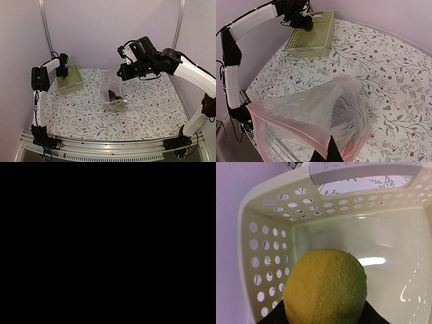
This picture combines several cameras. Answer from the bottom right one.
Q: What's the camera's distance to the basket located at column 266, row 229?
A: Approx. 0.104 meters.
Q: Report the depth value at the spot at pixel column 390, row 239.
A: Approx. 0.123 meters.
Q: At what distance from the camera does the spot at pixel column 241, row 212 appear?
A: Approx. 0.077 meters.
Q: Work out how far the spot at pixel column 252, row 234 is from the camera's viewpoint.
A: Approx. 0.086 meters.
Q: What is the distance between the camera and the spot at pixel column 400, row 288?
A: Approx. 0.115 meters.
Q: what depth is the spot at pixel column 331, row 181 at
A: Approx. 0.074 meters.
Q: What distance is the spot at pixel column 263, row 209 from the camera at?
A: Approx. 0.095 meters.
